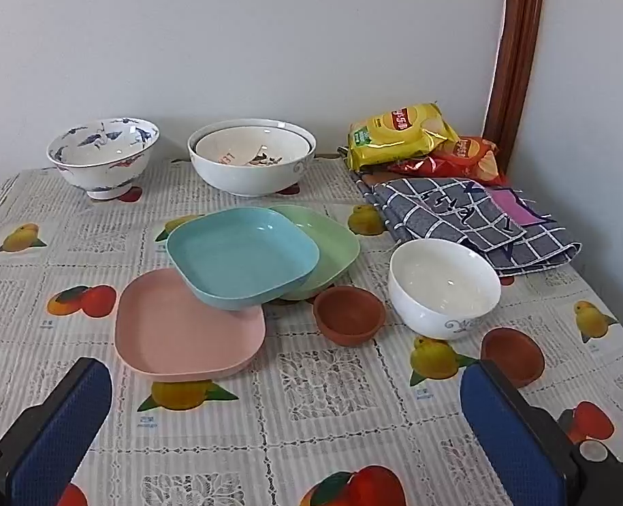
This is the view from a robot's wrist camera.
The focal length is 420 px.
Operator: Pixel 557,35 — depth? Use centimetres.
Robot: about 62.0 cm
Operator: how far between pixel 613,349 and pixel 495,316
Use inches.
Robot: about 7.0 in
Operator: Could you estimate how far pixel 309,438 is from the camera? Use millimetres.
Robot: about 324 mm
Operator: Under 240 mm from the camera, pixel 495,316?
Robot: nope
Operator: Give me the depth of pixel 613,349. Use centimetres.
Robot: about 41.8 cm
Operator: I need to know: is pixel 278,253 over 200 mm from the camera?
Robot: yep
